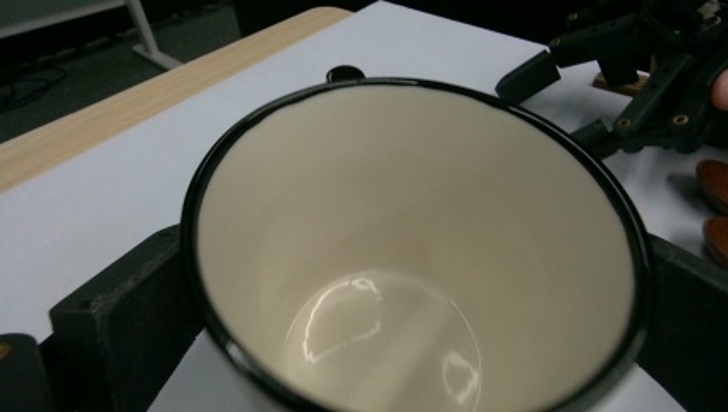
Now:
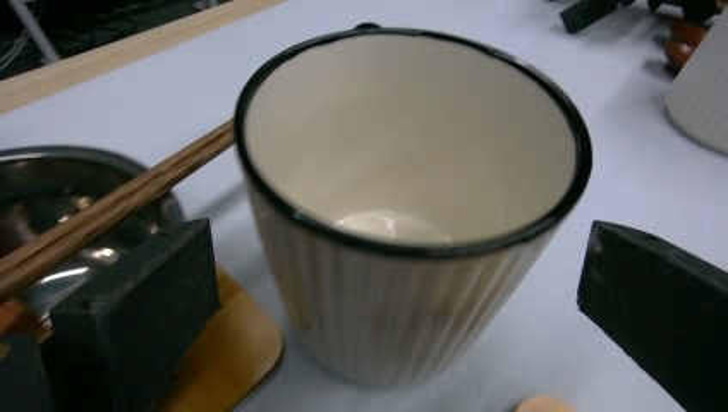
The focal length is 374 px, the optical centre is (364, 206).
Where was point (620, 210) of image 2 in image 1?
out of view
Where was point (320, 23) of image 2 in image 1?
[145, 189]
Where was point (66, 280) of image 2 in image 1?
out of view
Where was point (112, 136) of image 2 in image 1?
out of view
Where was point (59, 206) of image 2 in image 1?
out of view
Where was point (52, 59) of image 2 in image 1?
out of view
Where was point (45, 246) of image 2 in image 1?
out of view
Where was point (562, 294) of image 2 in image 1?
out of view
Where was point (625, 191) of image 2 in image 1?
out of view
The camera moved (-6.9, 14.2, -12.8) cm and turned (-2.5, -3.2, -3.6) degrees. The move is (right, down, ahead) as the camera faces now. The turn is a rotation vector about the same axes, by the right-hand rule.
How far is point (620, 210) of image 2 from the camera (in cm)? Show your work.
Same point in image 1: out of view, so can't triangulate
Depth ≈ 20.3 cm
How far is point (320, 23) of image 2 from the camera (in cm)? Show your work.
Same point in image 1: (145, 189)
Lens distortion: small
Without the rotation = (145, 189) rotated by (2.5, 3.2, 3.6) degrees = (173, 161)
Disparity in x = 173 − 320 = -147 px
Pixels from centre = 173 − 364 = -191 px
Depth = (focal length × move right − pixels from centre × move ahead) / disparity = (374 × (-6.9) − (-191) × (-12.8)) / (-147) = (-2580.6 − 2444.8) / (-147) = -5025.4 / (-147) = 34.2 cm
